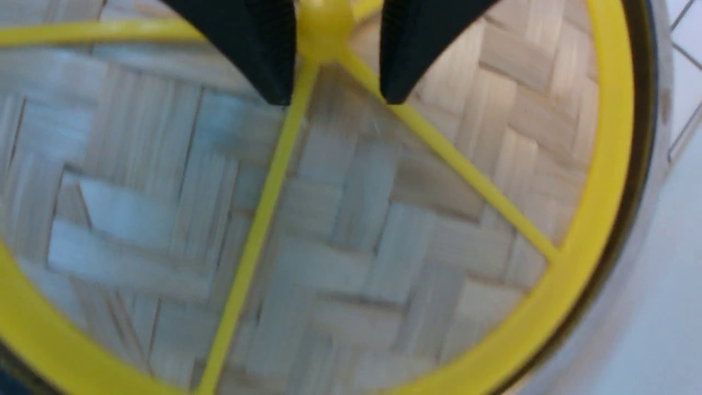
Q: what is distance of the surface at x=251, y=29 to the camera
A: ~3.3 inches
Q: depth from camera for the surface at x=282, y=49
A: ~4.0 inches
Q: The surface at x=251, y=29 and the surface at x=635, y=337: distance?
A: ~7.3 inches
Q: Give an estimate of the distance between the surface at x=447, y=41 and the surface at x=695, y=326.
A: ~6.9 inches
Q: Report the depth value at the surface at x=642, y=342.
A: ~7.5 inches
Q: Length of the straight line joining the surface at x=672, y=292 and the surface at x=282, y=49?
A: ~7.0 inches
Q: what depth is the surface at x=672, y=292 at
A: ~7.6 inches
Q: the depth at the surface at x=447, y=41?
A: ~3.4 inches
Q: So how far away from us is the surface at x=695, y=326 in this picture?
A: ~7.5 inches
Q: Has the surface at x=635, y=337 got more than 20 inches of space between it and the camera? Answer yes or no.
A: no
